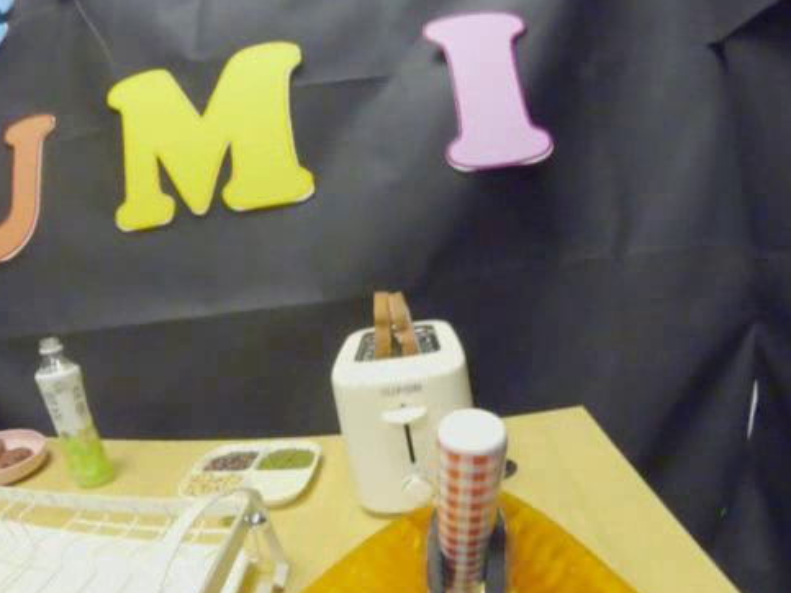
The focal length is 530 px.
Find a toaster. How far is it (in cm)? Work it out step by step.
Location: (392, 393)
Endpoints: (340, 428), (472, 405)
Apparent size = sqrt((472 - 340)**2 + (428 - 405)**2) = 134 px
True size ~ 11.9 cm
Depth = focal length * true size / apparent size = 530 * 11.9 / 134 = 47.1 cm
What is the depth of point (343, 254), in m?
0.778
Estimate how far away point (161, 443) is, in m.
0.665
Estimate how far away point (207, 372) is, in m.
0.759
